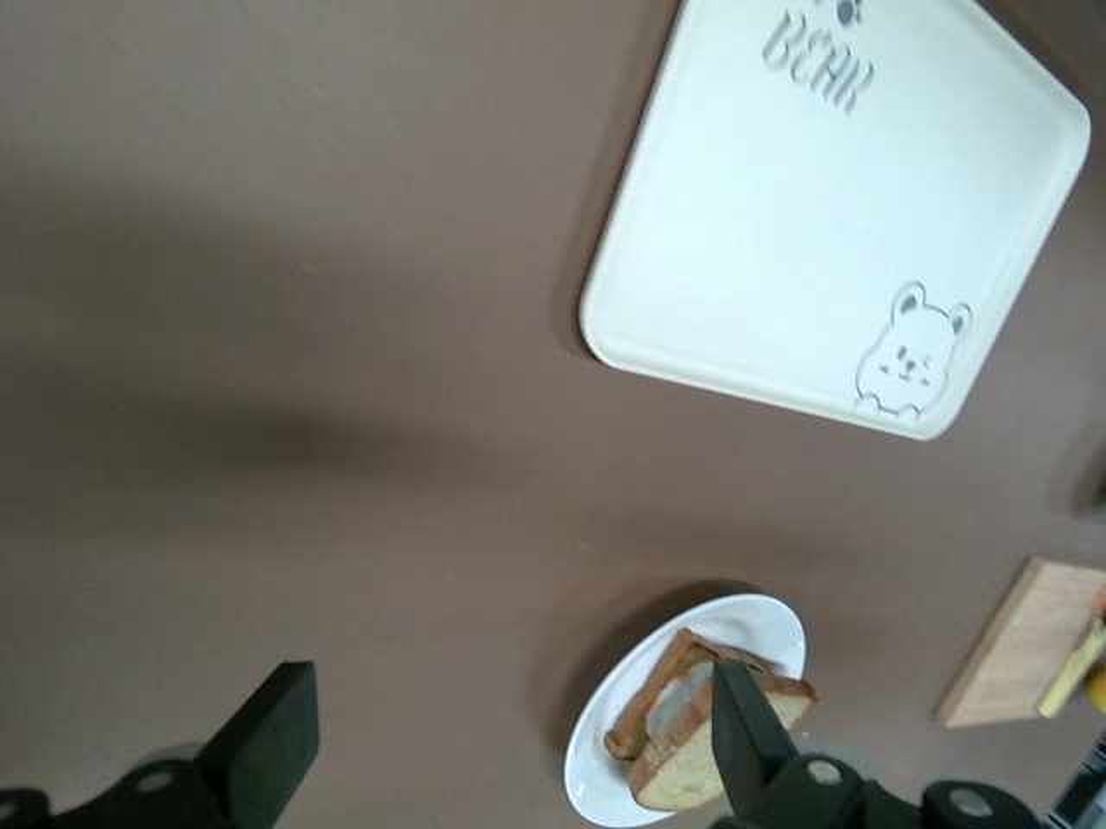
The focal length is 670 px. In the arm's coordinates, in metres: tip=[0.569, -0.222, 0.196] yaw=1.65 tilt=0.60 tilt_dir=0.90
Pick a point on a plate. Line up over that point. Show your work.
Plate: pixel (750, 622)
Where the gripper would land: (351, 383)
Gap right in the image ≈ 0.260 m
Gap up in the image ≈ -0.251 m
Image right, in the arm's axes = (cos(yaw), sin(yaw)) = (cos(1.65), sin(1.65)) = (-0.079, 0.997)
Image up, in the arm's axes = (-sin(yaw), cos(yaw)) = (-0.997, -0.079)
Move = gap right · image right + gap up · image up = 0.260 · (-0.079, 0.997) + (-0.251) · (-0.997, -0.079) = (0.230, 0.279) m
Goal = tip + move = (0.569, -0.222) + (0.230, 0.279) = (0.799, 0.057) m
Distance to move = √(0.230² + 0.279²) = 0.362 m
Lined up already (within 0.02 m)? 0.362 ≥ 0.02, so no
